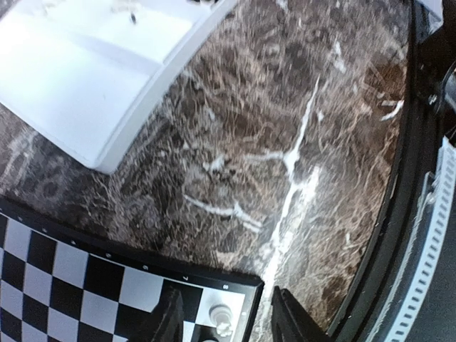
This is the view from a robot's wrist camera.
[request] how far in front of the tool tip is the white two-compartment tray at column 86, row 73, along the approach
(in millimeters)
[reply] I'd say 171 millimeters.
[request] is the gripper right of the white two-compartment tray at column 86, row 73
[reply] Yes.
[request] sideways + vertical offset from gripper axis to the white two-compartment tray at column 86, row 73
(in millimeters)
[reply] Shift 143 millimeters left and 94 millimeters up.
